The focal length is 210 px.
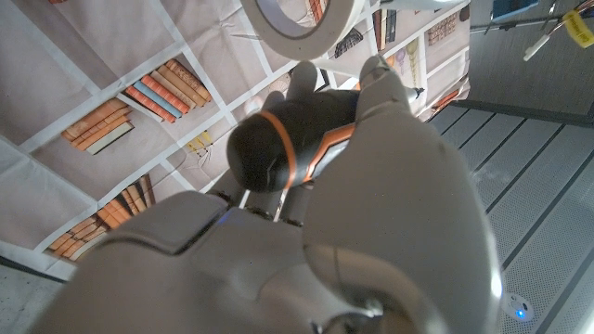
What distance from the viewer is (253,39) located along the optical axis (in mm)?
510

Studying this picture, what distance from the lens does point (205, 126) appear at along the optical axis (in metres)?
0.54

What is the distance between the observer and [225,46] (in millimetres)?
489

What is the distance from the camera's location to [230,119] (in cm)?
56.2

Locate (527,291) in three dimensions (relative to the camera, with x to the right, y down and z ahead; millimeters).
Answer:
(1034, 495, 941)

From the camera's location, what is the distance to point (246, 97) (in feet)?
1.83

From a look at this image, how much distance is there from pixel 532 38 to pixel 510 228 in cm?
123.0

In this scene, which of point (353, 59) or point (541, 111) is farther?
point (541, 111)

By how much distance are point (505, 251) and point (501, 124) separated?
1.01m

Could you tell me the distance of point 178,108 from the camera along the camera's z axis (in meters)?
0.50

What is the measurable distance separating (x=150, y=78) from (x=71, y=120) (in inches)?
6.66

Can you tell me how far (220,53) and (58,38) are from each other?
27.3cm

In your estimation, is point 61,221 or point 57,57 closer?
point 57,57

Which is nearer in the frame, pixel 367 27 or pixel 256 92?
pixel 256 92

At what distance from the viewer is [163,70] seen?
455 mm

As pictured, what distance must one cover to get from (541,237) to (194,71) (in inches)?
65.15

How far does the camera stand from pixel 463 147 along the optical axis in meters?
1.59

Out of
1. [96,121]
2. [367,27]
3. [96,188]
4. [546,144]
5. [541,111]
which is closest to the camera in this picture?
[96,121]

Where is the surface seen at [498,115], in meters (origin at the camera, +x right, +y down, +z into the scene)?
(1.585, -0.436, 1.651)

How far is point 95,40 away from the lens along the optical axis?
389 millimetres

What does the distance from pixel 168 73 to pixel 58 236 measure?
1.470 ft

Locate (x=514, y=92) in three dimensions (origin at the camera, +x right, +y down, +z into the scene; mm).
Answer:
(1667, -592, 1608)

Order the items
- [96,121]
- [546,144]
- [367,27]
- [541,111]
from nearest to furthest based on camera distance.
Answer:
[96,121]
[367,27]
[546,144]
[541,111]
